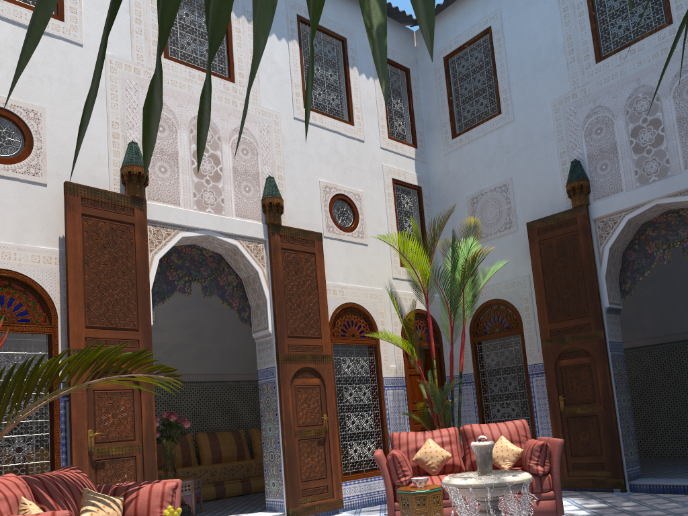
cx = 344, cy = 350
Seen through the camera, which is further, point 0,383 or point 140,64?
point 0,383

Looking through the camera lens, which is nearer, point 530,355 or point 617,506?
point 617,506

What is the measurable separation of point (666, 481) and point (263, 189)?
164 inches

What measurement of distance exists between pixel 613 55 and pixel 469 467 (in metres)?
3.78

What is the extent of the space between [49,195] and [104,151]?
0.56 meters

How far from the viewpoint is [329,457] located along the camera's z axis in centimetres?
511

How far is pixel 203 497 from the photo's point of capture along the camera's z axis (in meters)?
6.07

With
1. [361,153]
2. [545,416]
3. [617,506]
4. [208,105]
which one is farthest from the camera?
[361,153]

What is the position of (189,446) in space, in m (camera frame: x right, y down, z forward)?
(-1.72, 1.06, 6.55)

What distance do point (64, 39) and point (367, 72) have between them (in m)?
3.15

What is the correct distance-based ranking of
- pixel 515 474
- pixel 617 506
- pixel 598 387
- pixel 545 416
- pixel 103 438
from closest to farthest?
pixel 515 474 < pixel 103 438 < pixel 617 506 < pixel 598 387 < pixel 545 416

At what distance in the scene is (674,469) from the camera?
5.60m

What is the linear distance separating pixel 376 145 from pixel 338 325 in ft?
6.83

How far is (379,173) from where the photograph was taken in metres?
6.15

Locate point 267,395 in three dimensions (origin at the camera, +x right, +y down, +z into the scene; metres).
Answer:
(-0.66, 0.38, 5.02)

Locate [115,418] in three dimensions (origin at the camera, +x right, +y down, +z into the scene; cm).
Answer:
(-153, 46, 395)

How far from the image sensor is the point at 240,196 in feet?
16.3

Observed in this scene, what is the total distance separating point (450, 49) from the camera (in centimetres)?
650

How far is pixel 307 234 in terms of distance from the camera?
5293mm

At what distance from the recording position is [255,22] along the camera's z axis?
1.21 metres

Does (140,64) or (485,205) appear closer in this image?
(140,64)

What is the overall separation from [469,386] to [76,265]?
3.99 meters

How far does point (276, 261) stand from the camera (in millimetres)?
5023
